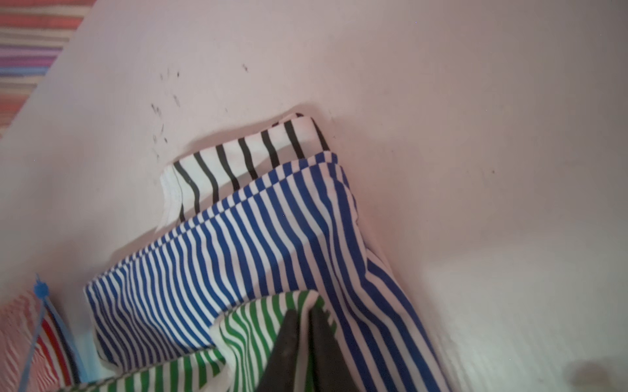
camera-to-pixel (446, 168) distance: 11.6 centimeters
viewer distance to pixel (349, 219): 11.4 centimeters
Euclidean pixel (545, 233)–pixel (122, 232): 32.0 centimeters
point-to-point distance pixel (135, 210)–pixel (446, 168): 26.1 centimeters
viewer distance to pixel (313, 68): 14.5 centimeters
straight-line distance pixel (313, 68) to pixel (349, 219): 9.7 centimeters
